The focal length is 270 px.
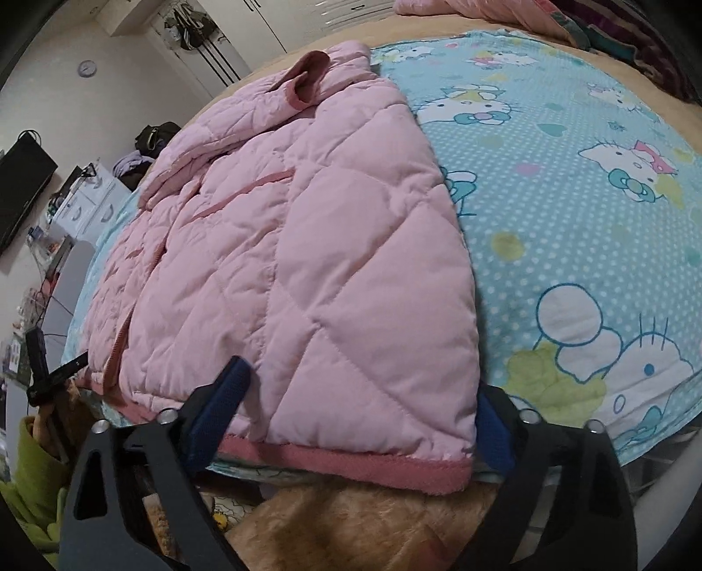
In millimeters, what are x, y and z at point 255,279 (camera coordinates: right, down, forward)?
(-48, -4, 132)

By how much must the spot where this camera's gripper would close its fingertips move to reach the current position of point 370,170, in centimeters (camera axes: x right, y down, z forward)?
(1.1, -10.2, 1.1)

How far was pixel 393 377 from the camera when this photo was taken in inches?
3.38

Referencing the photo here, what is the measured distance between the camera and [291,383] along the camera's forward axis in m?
0.100

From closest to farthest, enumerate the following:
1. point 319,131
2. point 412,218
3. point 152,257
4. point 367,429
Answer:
point 367,429, point 412,218, point 319,131, point 152,257

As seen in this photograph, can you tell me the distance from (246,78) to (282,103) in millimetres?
1510

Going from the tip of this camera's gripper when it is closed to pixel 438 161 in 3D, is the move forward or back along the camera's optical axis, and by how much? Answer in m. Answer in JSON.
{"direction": "forward", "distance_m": 0.048}

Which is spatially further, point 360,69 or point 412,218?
point 360,69

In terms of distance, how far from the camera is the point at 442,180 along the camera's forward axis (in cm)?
13.5

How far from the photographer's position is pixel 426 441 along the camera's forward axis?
0.075 meters

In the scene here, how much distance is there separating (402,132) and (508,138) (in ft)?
0.317

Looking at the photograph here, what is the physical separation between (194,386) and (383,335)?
0.107 meters

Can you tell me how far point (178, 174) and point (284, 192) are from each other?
330 millimetres

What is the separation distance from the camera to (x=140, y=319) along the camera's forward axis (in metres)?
0.181

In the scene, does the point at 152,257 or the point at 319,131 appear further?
the point at 152,257

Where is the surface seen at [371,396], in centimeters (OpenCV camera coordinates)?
(0.8, 3.7, 8.6)

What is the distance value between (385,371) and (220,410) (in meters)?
0.061

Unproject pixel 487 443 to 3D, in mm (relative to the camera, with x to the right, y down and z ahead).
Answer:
(46, 51, 69)

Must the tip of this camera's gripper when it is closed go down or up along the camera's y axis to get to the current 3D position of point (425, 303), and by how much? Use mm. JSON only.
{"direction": "up", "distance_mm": 31}

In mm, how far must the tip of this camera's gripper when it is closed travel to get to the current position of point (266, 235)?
85

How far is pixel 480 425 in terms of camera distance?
0.252 feet

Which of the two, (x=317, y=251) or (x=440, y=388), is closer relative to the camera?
(x=440, y=388)

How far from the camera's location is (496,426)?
6.7cm

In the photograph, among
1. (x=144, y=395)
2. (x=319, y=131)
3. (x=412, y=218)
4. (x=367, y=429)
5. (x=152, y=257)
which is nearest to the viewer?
(x=367, y=429)

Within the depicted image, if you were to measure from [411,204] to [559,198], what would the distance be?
4.07 inches

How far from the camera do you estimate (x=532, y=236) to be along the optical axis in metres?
0.121

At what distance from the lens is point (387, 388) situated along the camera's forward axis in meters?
0.085
